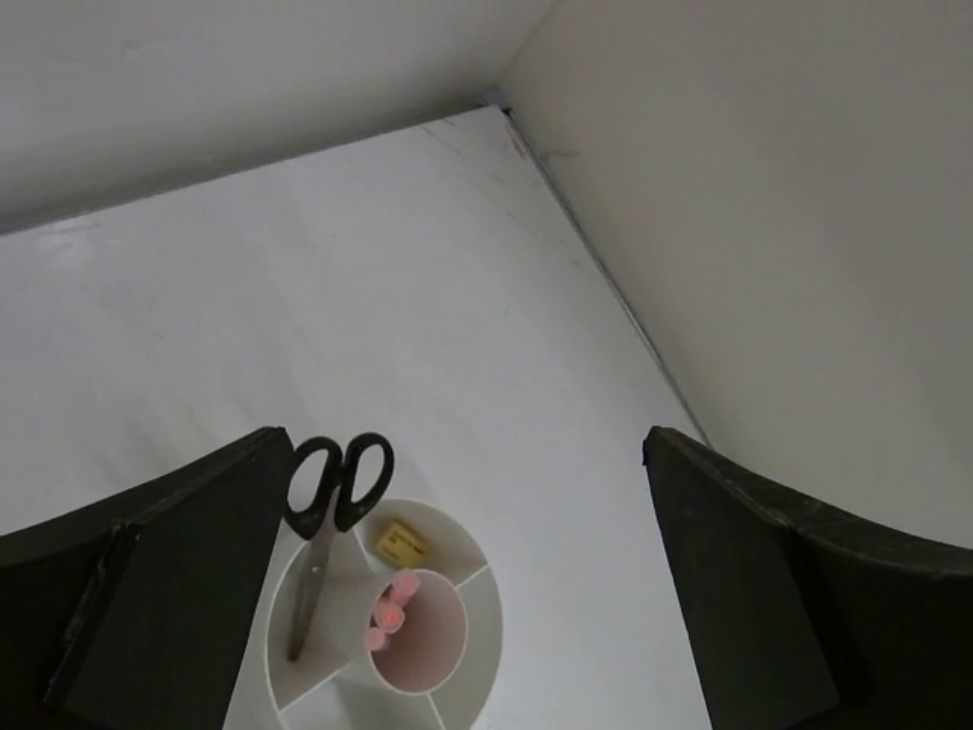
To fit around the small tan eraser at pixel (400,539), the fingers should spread 3.5 cm.
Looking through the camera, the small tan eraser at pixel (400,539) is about 40.0 cm away.
